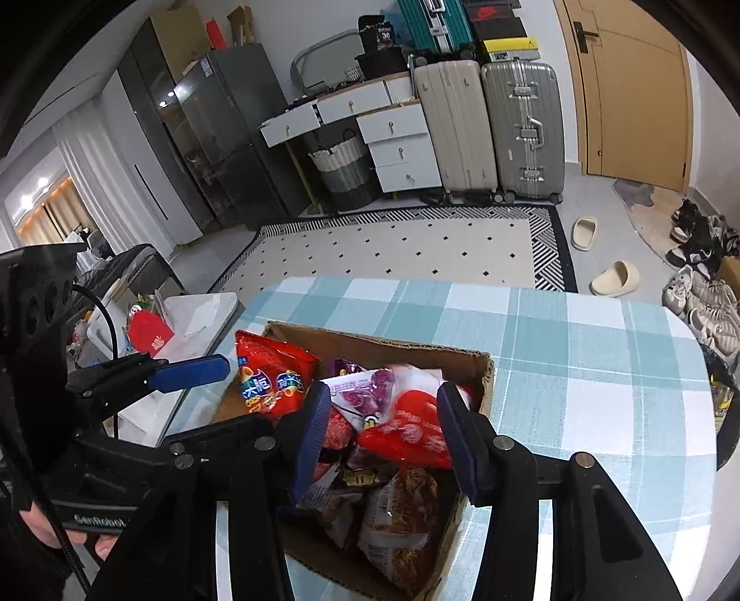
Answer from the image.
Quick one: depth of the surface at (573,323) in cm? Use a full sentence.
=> The surface at (573,323) has a depth from the camera of 29.3cm.
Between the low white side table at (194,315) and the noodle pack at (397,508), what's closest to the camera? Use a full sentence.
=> Looking at the low white side table at (194,315) and the noodle pack at (397,508), what sits nearer the lens is the noodle pack.
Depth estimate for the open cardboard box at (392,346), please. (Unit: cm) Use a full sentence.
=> The distance between the lens and the open cardboard box at (392,346) is 20.9cm.
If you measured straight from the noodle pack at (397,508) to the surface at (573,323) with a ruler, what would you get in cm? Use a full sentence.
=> Measured in 3D, the distance from the noodle pack at (397,508) to the surface at (573,323) is 29.2cm.
